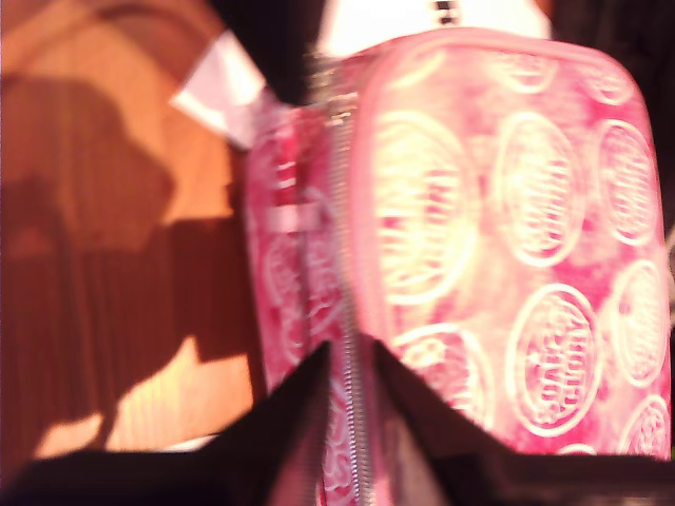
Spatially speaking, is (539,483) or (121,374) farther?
(121,374)

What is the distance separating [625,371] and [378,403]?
0.162 metres

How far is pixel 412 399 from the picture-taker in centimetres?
9.6

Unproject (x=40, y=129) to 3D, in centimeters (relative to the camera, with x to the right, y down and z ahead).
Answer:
(-12.3, -5.1, 19.4)

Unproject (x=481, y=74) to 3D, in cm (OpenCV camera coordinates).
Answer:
(4.8, -6.3, 16.8)

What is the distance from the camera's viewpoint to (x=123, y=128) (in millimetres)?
209

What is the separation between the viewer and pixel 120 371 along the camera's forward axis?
20.9cm

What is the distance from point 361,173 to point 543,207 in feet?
0.294

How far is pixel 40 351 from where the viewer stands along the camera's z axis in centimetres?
19.5

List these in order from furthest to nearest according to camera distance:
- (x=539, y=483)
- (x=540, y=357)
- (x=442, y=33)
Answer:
1. (x=540, y=357)
2. (x=442, y=33)
3. (x=539, y=483)

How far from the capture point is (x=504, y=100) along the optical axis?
173 millimetres

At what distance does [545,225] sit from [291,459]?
148mm

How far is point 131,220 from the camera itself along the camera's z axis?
0.690ft

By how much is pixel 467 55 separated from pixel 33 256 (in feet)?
0.602

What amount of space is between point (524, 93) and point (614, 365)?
128 mm

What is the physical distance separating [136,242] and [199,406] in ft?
0.266

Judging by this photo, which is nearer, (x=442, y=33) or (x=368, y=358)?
(x=368, y=358)

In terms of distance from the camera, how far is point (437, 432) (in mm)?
83

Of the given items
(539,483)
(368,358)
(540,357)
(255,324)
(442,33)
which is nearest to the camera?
(539,483)

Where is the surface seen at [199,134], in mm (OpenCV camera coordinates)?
(-68, -57, 224)

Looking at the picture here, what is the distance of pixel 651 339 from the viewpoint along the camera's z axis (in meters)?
0.229

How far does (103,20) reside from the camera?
20.5cm

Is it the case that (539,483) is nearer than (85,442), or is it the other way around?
(539,483)
